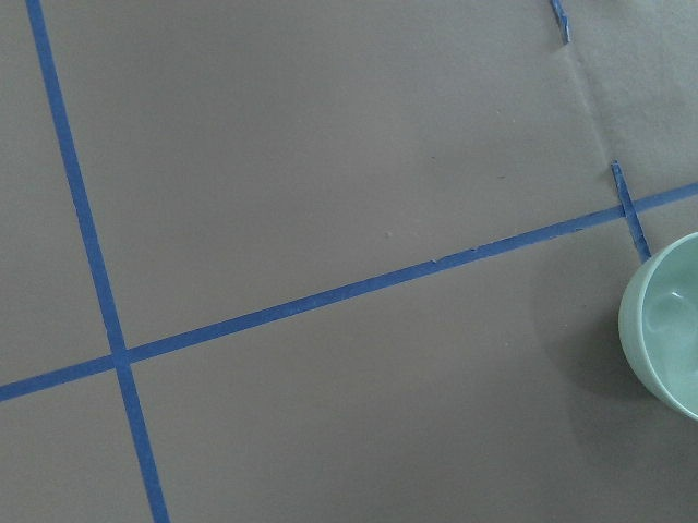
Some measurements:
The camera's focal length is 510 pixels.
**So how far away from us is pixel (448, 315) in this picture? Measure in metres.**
0.381 m

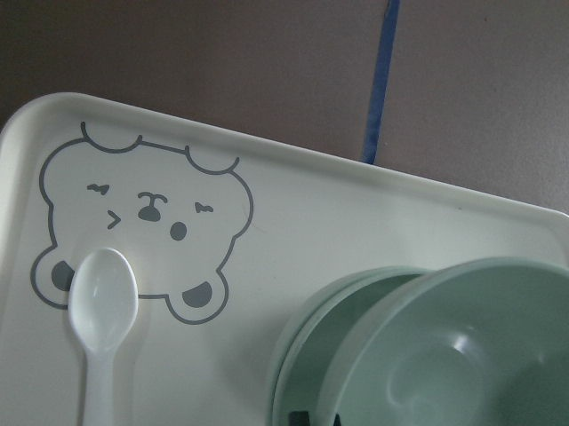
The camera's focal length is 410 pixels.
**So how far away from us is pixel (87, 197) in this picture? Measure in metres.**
0.219 m

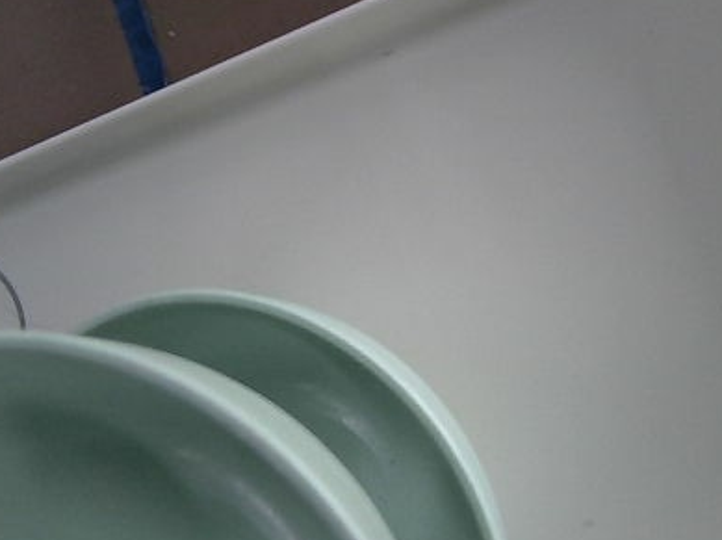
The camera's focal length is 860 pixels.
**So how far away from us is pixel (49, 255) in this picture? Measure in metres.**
0.271 m

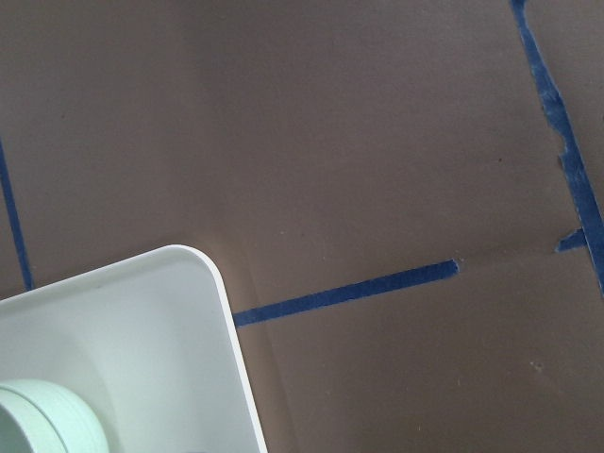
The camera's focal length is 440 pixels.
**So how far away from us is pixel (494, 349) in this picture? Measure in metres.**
0.250 m

